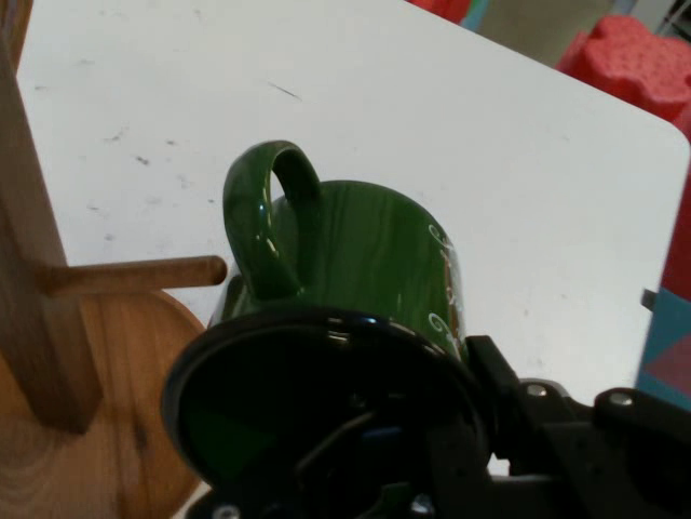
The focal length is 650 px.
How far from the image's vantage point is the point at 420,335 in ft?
0.467

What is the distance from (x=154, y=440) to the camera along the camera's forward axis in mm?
330

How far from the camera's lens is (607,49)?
2.870 ft

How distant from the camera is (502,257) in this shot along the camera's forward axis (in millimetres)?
441

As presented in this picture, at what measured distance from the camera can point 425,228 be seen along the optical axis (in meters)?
0.184

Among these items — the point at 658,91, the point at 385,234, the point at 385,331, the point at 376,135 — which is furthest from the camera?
the point at 658,91

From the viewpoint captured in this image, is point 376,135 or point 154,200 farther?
point 376,135

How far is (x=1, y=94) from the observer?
16.6 centimetres

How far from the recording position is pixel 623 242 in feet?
1.546

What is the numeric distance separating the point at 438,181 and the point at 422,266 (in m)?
0.314

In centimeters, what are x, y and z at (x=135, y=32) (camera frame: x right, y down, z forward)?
(-16.1, -17.3, 50.4)

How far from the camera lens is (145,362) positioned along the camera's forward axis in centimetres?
35.2

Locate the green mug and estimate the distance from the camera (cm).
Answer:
(357,270), 15.3 cm

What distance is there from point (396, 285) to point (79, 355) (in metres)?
0.179

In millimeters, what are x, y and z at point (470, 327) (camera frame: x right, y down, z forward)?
(77, 42, 405)

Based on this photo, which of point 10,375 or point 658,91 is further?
point 658,91

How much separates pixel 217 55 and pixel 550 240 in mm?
285
